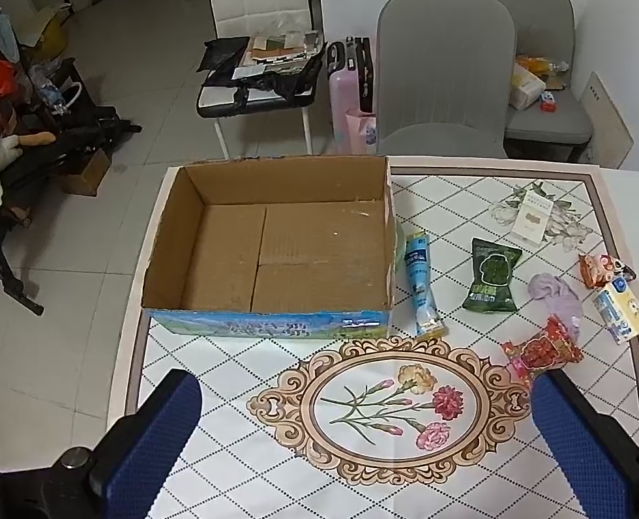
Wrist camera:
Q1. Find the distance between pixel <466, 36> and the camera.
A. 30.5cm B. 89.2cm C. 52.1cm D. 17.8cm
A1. B

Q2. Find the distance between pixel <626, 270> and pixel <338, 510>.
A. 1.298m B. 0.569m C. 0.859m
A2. B

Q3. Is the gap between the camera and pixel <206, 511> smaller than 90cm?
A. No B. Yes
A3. B

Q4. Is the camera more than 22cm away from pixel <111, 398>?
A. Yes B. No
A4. A

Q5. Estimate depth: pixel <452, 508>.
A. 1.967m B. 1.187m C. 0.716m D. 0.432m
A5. D

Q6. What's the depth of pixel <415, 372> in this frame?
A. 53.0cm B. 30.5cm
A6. A

